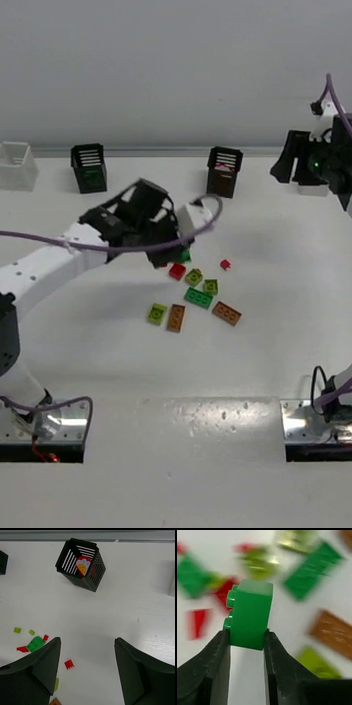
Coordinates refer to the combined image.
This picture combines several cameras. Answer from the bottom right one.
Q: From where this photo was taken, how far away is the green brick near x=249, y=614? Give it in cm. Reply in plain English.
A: Measured from the camera, the green brick near x=249, y=614 is 14.3 cm away.
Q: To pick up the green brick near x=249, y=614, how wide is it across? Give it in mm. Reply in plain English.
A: The real-world width of the green brick near x=249, y=614 is close to 21 mm.
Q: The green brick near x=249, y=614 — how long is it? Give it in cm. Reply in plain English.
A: The longest side of the green brick near x=249, y=614 is approximately 3.9 cm.
